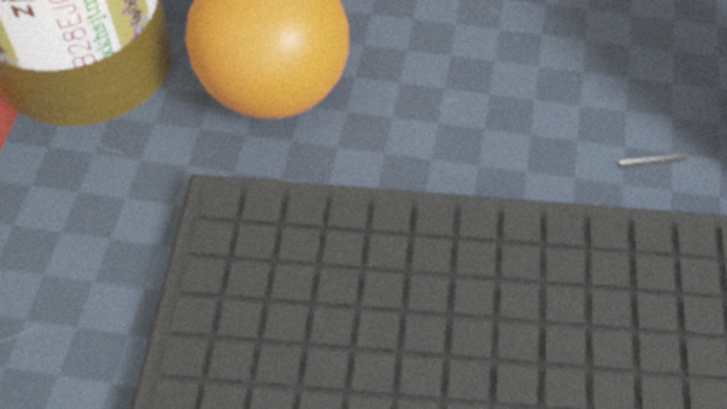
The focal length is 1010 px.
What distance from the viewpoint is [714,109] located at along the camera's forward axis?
1.618 ft

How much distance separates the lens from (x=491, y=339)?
0.405 meters

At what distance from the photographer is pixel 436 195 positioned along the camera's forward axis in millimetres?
450

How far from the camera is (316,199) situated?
44.7cm

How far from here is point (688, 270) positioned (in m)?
0.421

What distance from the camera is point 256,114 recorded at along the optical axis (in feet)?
1.545

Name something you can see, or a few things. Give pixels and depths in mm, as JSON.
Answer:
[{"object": "keyboard", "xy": [596, 354], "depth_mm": 399}]

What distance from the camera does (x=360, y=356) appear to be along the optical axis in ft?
1.319

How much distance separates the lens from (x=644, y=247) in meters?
0.428
